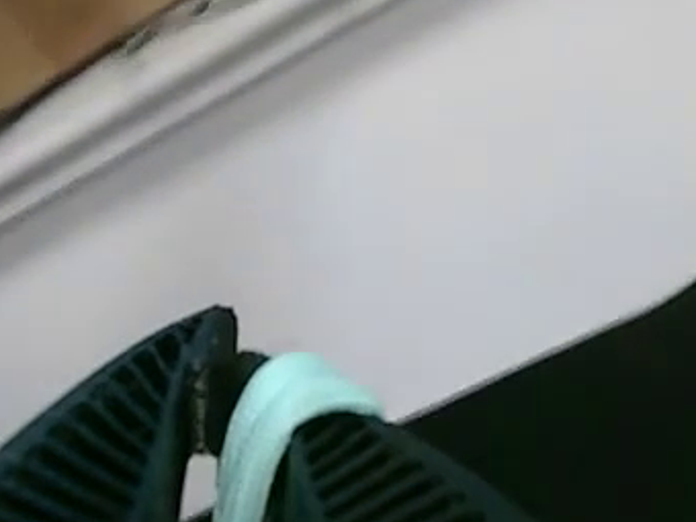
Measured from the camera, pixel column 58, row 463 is 10 centimetres away.
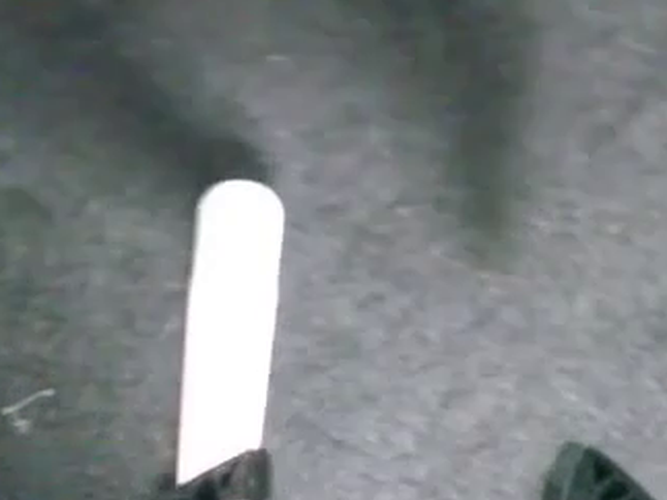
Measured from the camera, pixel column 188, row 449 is 16 centimetres away.
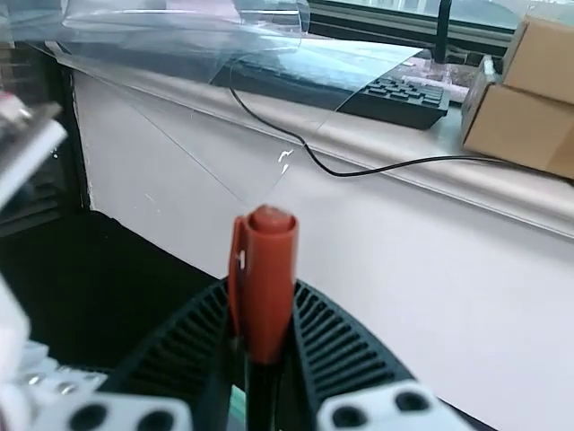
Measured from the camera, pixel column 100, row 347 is 45 centimetres away.
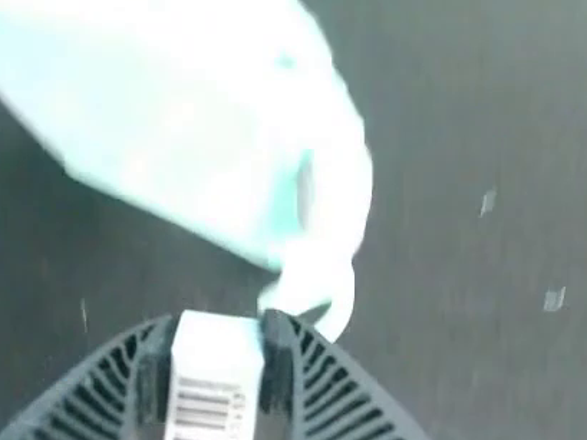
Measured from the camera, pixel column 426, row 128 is 36 centimetres away.
